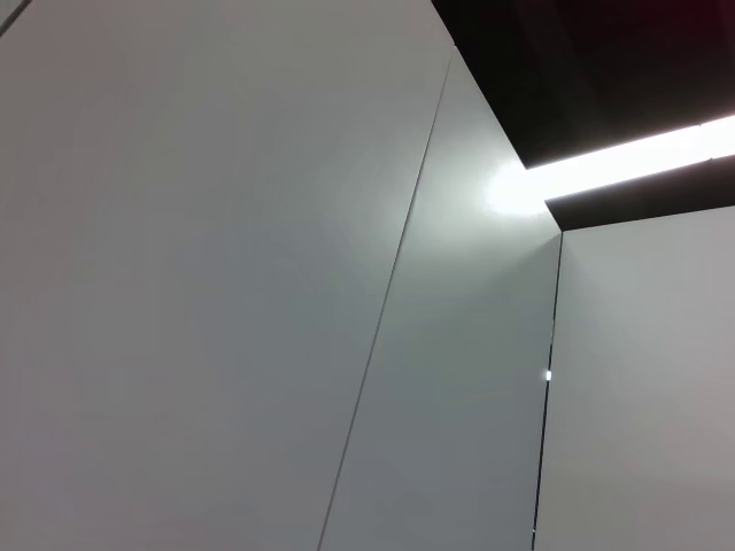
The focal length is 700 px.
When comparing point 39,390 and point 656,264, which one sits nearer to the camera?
point 39,390

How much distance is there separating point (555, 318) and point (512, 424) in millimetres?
278

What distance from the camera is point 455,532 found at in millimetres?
755

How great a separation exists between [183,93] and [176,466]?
263 millimetres

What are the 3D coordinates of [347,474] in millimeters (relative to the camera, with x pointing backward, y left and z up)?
(-611, 11, -171)

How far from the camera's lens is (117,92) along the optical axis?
1.520 feet

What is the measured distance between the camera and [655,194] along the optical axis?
2.926 metres

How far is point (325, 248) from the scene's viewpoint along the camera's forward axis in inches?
24.74

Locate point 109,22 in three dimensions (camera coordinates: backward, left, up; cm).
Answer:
(-46.5, 16.5, 16.9)

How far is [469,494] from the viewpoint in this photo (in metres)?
0.797

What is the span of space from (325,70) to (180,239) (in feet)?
0.852

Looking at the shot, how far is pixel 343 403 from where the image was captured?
621 mm

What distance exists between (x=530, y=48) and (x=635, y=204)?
0.996 m

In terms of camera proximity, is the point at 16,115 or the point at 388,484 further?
the point at 388,484

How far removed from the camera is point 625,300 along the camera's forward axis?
3.555ft

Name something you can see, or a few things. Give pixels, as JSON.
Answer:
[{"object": "ceiling light", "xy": [620, 161]}]

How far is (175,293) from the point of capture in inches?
18.94

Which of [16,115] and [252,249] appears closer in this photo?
[16,115]
